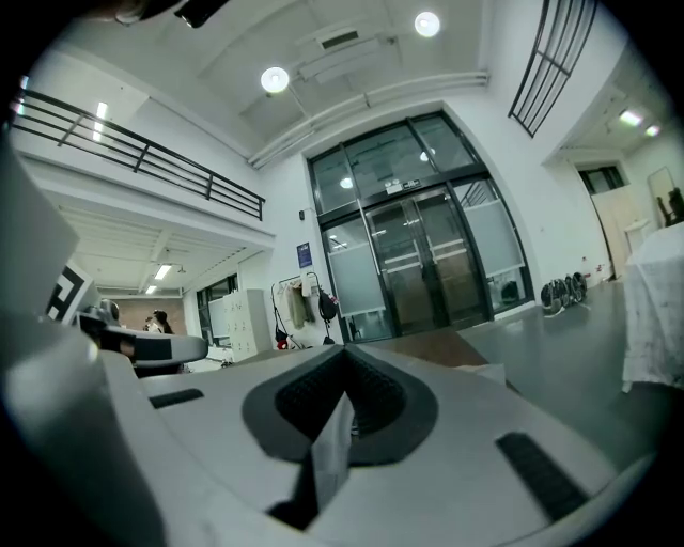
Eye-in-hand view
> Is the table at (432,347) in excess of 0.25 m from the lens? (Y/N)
Y
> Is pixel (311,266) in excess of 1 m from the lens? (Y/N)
Y
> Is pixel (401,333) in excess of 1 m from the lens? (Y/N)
Y
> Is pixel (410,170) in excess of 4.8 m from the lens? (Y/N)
N
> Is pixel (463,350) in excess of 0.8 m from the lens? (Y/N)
N
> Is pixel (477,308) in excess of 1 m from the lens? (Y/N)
Y
